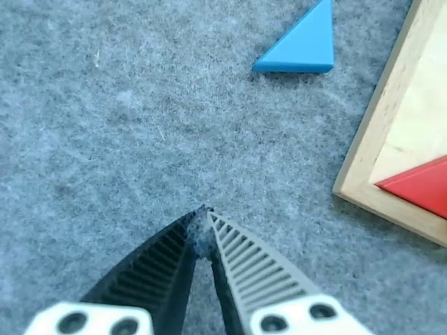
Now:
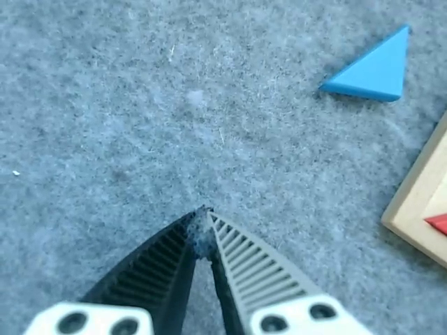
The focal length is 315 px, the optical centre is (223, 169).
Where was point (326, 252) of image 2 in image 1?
[284, 232]
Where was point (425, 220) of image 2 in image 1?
[374, 184]
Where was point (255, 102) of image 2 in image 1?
[191, 94]
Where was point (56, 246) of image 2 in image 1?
[10, 269]
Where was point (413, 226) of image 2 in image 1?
[363, 191]
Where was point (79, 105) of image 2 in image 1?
[12, 125]
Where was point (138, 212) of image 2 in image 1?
[88, 223]
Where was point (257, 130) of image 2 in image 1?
[196, 121]
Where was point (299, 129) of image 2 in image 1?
[239, 114]
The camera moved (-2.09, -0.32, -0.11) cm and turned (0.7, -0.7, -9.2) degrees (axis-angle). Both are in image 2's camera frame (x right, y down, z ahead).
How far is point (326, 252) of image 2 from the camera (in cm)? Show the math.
Same point in image 1: (284, 232)
Lens distortion: small
With the camera's turn undone = (284, 232) rotated by (-0.7, 0.7, 9.2) degrees = (277, 245)
Shift in x = 277 − 326 = -49 px
Pixels from centre = 277 − 223 = 54 px
Depth = (focal length × move right − pixels from centre × move ahead) / shift = (315 × (-2.09) − 54 × (-0.11)) / (-49) = (-658.35 − (-5.94)) / (-49) = -652.41 / (-49) = 13.3 cm
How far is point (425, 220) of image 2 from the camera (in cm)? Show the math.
Same point in image 1: (374, 184)
Lens distortion: small
With the camera's turn undone = (374, 184) rotated by (-0.7, 0.7, 9.2) degrees = (374, 212)
Shift in x = 374 − 425 = -51 px
Pixels from centre = 374 − 223 = 151 px
Depth = (focal length × move right − pixels from centre × move ahead) / shift = (315 × (-2.09) − 151 × (-0.11)) / (-51) = (-658.35 − (-16.61)) / (-51) = -641.74 / (-51) = 12.6 cm
